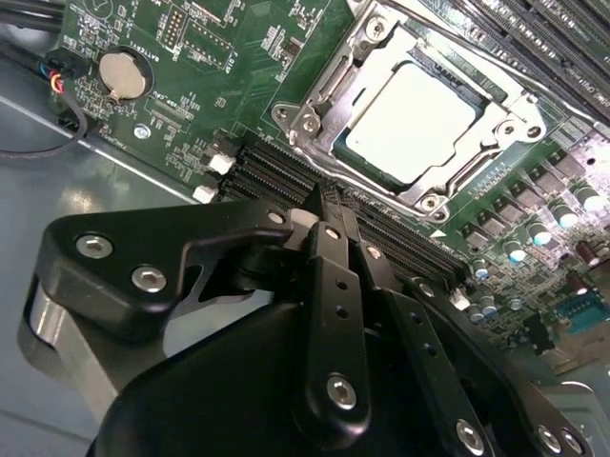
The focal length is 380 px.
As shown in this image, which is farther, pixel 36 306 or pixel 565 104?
pixel 565 104

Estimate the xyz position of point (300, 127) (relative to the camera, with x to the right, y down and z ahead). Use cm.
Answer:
(-0.1, -4.4, 16.5)

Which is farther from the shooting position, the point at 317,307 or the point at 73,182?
the point at 73,182

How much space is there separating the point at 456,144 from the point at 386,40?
53mm

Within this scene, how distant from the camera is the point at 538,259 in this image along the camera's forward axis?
0.666ft

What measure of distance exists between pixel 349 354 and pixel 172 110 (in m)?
0.146

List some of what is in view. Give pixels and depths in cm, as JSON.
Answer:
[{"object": "cpu", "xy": [409, 123], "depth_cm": 15.7}]

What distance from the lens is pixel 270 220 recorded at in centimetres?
10.8

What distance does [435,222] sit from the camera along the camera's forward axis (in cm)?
19.4

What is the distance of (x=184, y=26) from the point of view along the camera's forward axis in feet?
0.495

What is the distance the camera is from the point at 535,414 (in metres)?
0.081

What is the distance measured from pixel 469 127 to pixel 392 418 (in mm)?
128

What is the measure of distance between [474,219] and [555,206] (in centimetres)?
3.7

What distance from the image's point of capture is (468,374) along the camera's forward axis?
96 mm

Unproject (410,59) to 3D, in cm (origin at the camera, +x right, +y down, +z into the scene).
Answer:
(4.1, -6.4, 14.3)

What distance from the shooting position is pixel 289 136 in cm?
17.1

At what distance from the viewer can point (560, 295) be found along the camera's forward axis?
217 mm
